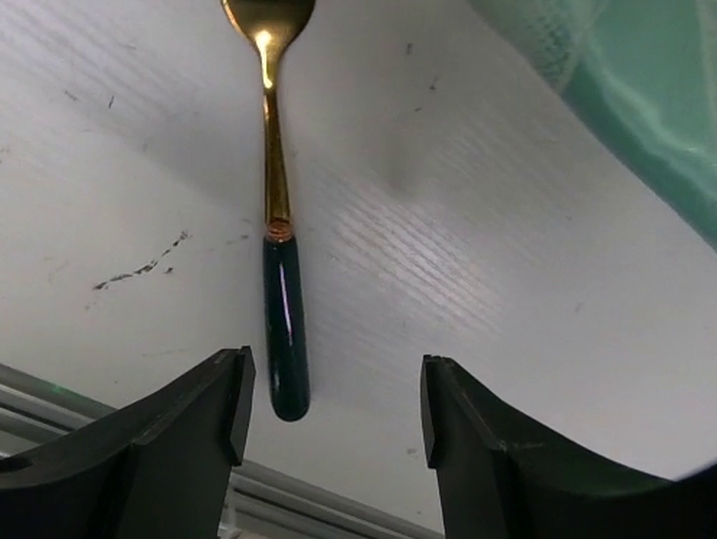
distance camera to the fork near x=274, y=211	0.165 m
the fork near x=274, y=211–the point at x=62, y=64 distance	0.065 m
the point at x=233, y=238 z-depth	0.176 m
the point at x=488, y=54 depth	0.149 m
proximity winner the point at x=357, y=392 vs the point at x=62, y=64	the point at x=62, y=64
